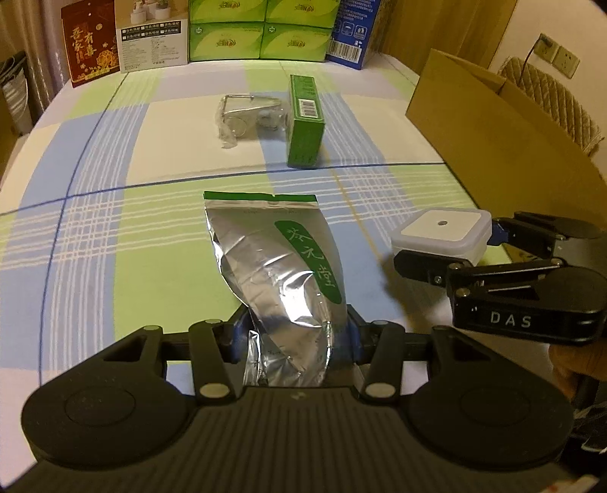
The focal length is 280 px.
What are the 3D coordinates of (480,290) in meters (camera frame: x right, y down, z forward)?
(0.087, 0.024, 0.114)

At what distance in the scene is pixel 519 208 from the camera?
0.780 ft

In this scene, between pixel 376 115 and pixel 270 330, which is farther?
pixel 376 115

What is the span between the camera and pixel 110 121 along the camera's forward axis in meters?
0.29

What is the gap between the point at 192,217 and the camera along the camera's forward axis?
0.744 feet

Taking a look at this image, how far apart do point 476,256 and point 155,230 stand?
0.780ft

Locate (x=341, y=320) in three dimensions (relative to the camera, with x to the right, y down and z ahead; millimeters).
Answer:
(19, 36, 125)

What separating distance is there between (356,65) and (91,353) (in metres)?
0.61

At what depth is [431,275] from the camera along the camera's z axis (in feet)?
0.52

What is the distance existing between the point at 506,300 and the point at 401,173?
0.786ft

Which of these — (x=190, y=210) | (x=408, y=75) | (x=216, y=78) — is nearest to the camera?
(x=190, y=210)

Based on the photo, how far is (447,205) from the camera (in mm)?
294

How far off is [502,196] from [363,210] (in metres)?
0.17

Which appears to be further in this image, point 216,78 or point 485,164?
point 216,78

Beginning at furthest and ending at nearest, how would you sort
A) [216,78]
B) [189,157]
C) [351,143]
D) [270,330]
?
[216,78] → [351,143] → [189,157] → [270,330]

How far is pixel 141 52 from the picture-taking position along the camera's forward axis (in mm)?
350

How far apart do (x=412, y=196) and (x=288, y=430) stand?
286mm

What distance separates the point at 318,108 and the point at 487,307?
0.23 metres

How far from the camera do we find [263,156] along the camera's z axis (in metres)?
0.28

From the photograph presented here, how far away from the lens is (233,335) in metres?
0.10

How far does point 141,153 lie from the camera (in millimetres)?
262

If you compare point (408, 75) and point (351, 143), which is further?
point (408, 75)

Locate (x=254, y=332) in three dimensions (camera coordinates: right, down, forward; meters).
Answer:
(-0.020, 0.042, 0.126)
